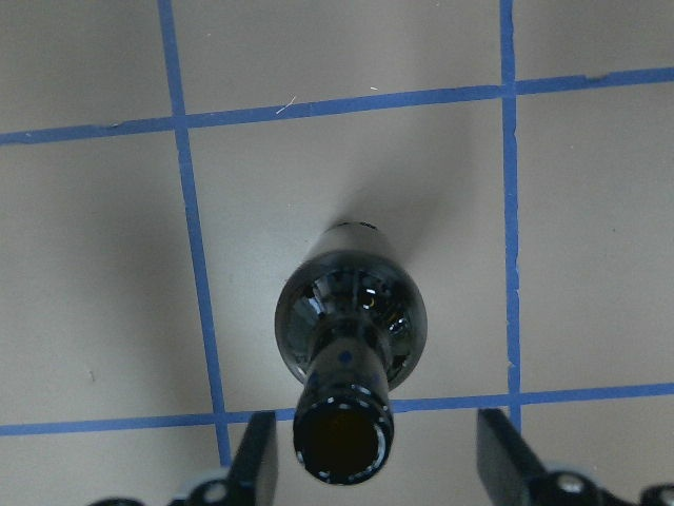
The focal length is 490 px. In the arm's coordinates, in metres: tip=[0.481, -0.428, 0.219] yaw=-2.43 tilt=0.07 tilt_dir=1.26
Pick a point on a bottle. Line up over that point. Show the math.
Bottle: at (350, 324)
Where the gripper would land: (376, 432)
Error right in the picture ~ -0.010 m
Error up in the picture ~ 0.026 m
Picture right, in the arm's axes = (cos(yaw), sin(yaw)) = (cos(-2.43), sin(-2.43)) = (-0.757, -0.653)
Picture up, in the arm's axes = (-sin(yaw), cos(yaw)) = (0.653, -0.757)
Move = error right * picture right + error up * picture up = -0.010 * (-0.757, -0.653) + 0.026 * (0.653, -0.757) = (0.025, -0.013) m
Target = tip + move = (0.481, -0.428) + (0.025, -0.013) = (0.506, -0.441) m
Distance to move = sqrt(0.025**2 + (-0.013)**2) = 0.028 m
Lined up before the move (within 0.02 m)? 0.028 >= 0.02, so no
